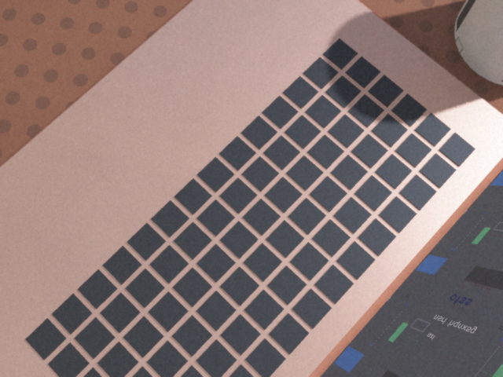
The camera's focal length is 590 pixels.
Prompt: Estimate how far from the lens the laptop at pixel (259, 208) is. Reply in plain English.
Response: 34.9 cm.

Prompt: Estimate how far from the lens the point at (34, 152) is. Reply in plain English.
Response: 36.0 cm.

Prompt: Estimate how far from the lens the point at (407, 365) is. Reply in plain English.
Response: 27.4 cm.

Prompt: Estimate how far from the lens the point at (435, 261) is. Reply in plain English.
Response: 32.3 cm.

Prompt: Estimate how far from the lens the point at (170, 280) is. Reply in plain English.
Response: 33.6 cm.

